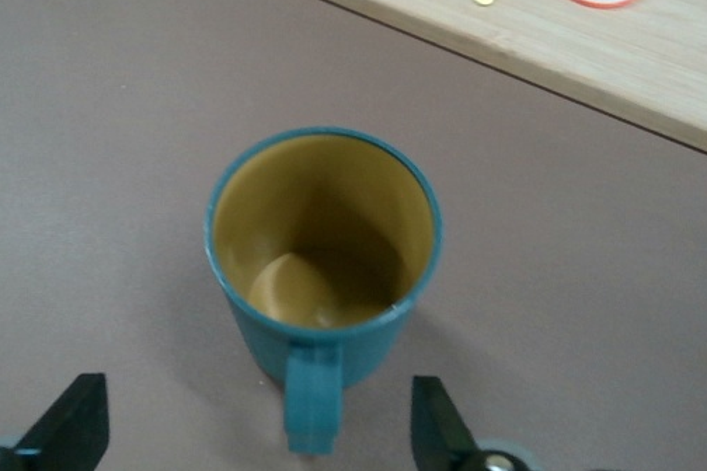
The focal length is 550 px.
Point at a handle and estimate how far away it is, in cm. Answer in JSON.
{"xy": [312, 421], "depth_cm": 17.3}
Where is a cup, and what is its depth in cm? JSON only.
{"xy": [324, 219], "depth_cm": 26.1}
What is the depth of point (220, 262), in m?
0.196
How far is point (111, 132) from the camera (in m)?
0.336
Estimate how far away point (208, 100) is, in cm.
34.9
